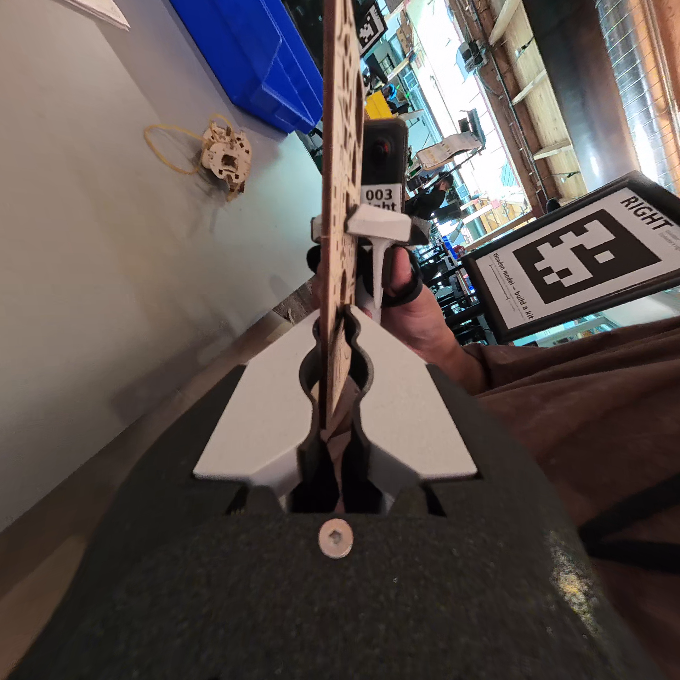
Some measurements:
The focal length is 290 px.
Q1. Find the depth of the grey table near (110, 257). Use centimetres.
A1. It's about 17 cm away.

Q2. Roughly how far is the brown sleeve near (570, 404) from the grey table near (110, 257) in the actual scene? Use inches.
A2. About 14 in, straight-line.

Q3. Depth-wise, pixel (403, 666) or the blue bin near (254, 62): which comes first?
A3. Pixel (403, 666) is closer to the camera.

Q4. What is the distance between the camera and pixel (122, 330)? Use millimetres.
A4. Its depth is about 156 mm.

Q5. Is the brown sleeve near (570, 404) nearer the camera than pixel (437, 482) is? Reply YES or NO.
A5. NO.

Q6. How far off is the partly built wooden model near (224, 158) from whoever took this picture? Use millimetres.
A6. 276 mm.

